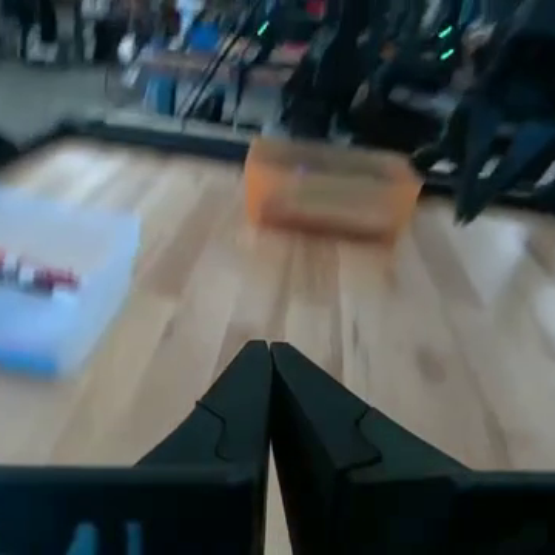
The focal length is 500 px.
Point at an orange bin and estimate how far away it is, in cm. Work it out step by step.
Position in the image: (324, 187)
Opposite edges: (246, 179), (417, 200)
Span in pixels = sqrt((417 - 246)^2 + (200 - 179)^2) = 172 px
Actual span ≈ 18.0 cm
Distance from the camera = focal length * actual span / span in pixels = 500 * 18.0 / 172 = 52.3 cm
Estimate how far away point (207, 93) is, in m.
1.80
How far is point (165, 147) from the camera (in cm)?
74.5
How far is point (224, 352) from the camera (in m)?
0.35
